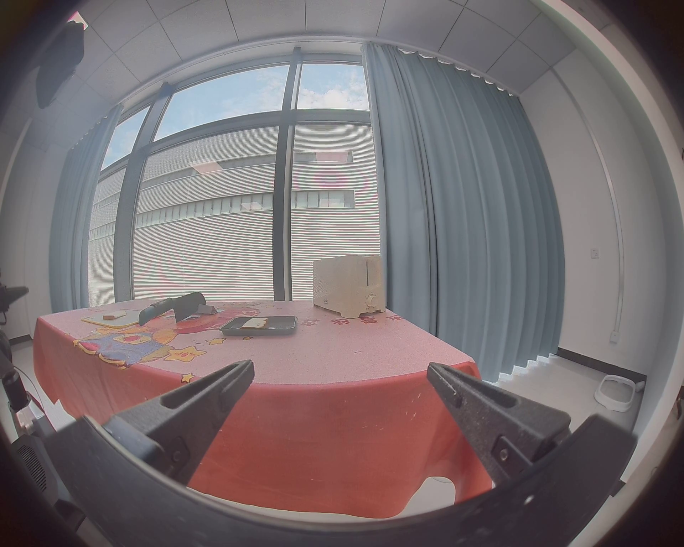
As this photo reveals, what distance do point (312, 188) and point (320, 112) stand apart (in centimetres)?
60.5

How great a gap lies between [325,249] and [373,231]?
31.1 cm

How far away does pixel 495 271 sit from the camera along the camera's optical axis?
1.005m

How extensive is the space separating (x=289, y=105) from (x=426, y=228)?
121.6 centimetres

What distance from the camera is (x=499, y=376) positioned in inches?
41.25

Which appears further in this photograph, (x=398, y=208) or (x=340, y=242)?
(x=340, y=242)

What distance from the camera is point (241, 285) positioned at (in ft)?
3.598

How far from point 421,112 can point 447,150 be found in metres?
0.302

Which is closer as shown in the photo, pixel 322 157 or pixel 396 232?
pixel 396 232

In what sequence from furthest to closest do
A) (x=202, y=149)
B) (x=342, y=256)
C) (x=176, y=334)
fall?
1. (x=202, y=149)
2. (x=342, y=256)
3. (x=176, y=334)

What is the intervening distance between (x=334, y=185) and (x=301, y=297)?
2.361 feet

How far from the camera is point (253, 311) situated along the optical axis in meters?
0.549

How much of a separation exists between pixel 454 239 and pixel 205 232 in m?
1.570

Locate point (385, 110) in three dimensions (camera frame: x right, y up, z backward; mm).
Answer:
(272, 983, -871)

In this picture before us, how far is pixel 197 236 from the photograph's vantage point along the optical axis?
107.2 cm

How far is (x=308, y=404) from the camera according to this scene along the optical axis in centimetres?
17.2

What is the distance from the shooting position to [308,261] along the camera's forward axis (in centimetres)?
109.6

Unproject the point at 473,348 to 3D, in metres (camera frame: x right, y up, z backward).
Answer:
(0.887, -0.493, -1.021)

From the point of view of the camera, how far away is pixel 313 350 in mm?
278

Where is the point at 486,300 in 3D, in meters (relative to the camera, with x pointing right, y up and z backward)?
(0.940, -0.169, -0.995)

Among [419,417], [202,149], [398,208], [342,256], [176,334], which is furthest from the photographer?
[202,149]

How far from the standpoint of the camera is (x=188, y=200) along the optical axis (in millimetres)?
1059
